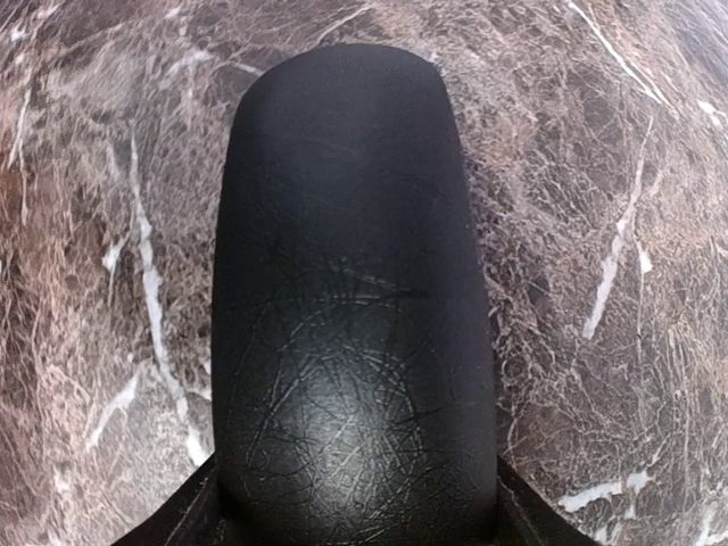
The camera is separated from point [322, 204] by 8 cm.
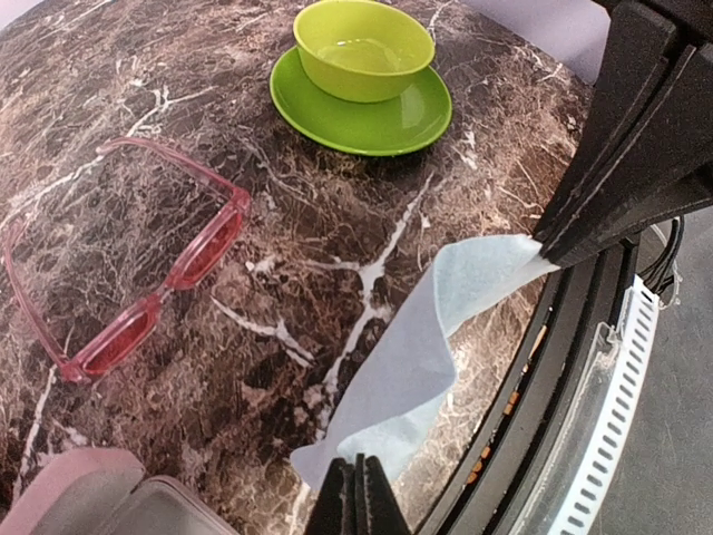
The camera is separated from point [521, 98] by 35 cm.
